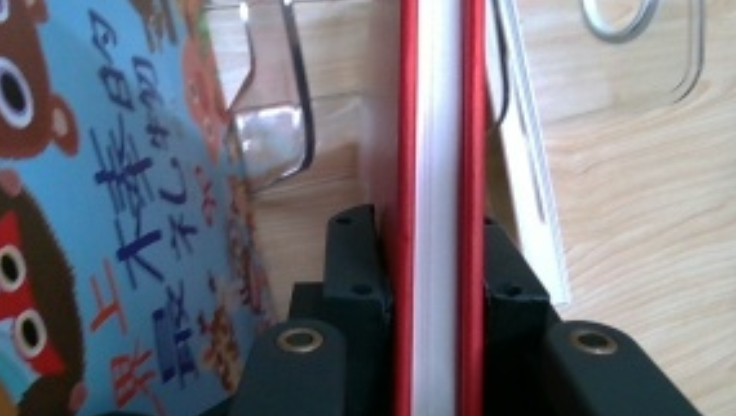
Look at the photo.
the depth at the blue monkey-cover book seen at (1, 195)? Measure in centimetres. Approximately 8.8 centimeters
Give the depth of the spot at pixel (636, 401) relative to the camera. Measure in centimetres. Approximately 6.2 centimeters
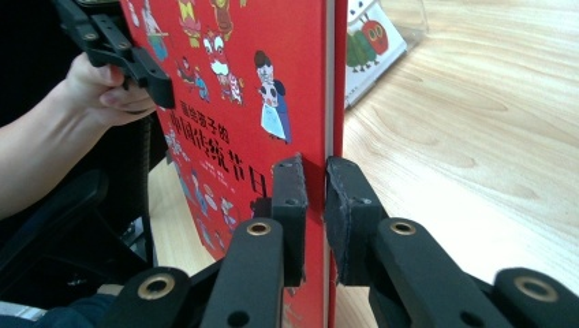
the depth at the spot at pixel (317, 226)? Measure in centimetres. Approximately 10.9 centimeters
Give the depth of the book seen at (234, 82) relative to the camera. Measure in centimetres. Approximately 11.5 centimeters
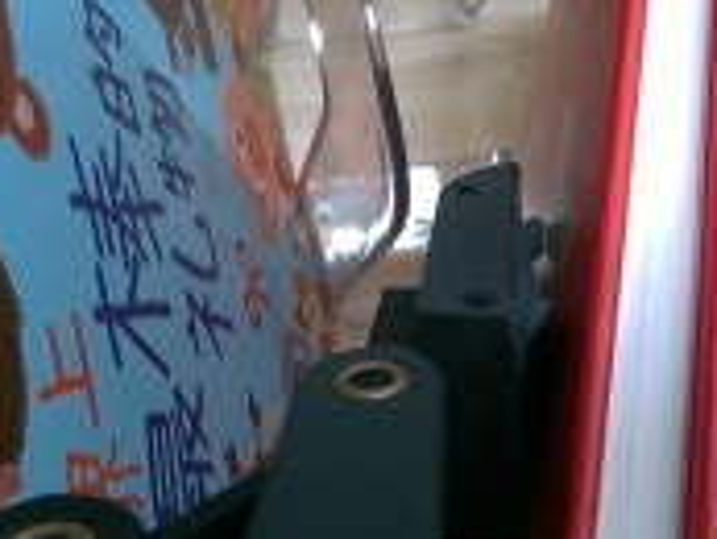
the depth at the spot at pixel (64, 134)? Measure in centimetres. Approximately 14.9 centimeters
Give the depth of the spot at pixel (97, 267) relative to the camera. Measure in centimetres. Approximately 15.0 centimeters
